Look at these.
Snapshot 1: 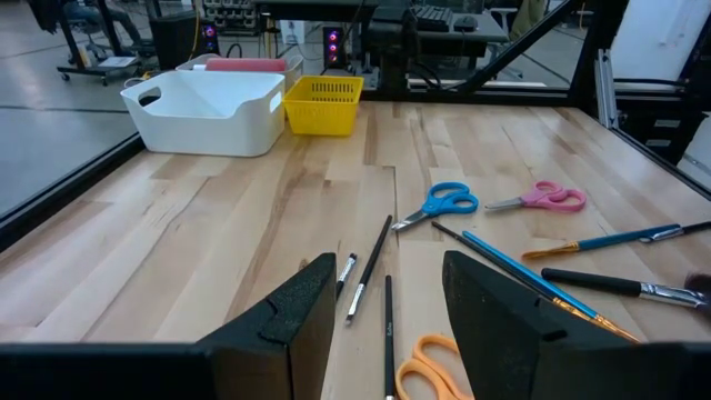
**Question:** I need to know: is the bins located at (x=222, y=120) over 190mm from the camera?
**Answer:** Yes.

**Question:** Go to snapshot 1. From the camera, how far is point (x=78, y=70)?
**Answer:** Somewhere near 3544mm.

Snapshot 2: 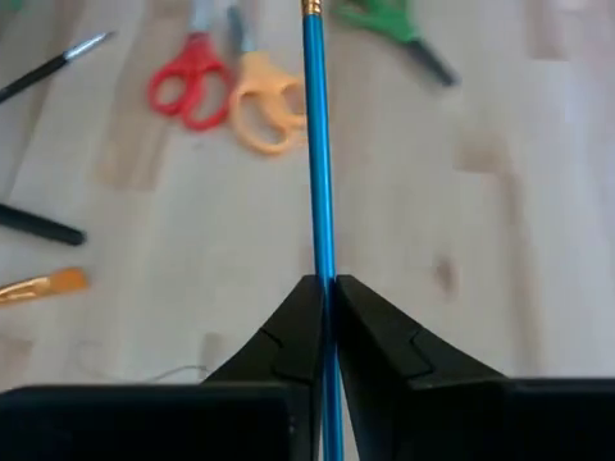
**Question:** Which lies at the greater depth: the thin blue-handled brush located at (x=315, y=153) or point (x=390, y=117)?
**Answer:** Point (x=390, y=117) is farther.

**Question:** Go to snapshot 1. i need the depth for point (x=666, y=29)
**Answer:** Its depth is about 3130mm.

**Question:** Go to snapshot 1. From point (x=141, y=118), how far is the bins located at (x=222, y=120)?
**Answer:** Approximately 119mm.

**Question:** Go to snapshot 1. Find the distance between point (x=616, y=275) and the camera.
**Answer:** Around 313mm.

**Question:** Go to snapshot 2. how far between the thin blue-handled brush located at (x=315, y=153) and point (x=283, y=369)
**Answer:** Looks like 76mm.

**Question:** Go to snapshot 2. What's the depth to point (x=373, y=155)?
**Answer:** About 270mm from the camera.

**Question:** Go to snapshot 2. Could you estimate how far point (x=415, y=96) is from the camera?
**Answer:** Depth: 284mm.

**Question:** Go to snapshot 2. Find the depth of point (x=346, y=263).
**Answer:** Close to 250mm.

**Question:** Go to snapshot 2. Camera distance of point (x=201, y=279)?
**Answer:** The depth is 244mm.

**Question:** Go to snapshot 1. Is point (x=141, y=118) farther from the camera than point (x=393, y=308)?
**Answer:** Yes.

